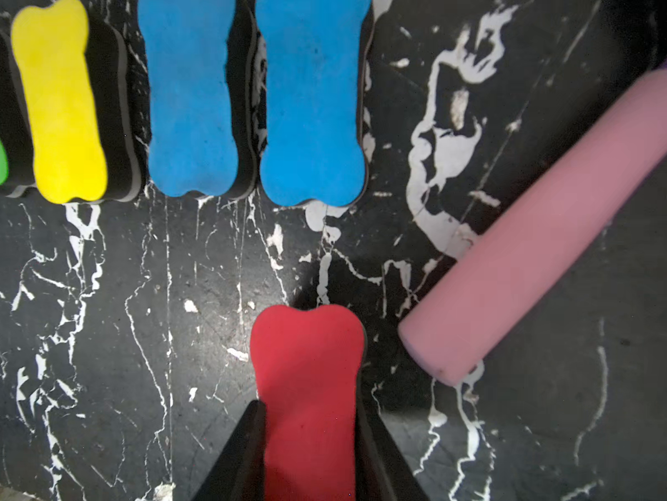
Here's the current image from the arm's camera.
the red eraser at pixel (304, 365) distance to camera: 9 cm
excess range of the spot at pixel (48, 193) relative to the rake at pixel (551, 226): 2 cm
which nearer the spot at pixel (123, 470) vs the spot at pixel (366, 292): the spot at pixel (366, 292)
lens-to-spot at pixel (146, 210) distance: 13 cm
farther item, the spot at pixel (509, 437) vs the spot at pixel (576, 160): the spot at pixel (509, 437)
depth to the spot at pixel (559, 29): 10 cm
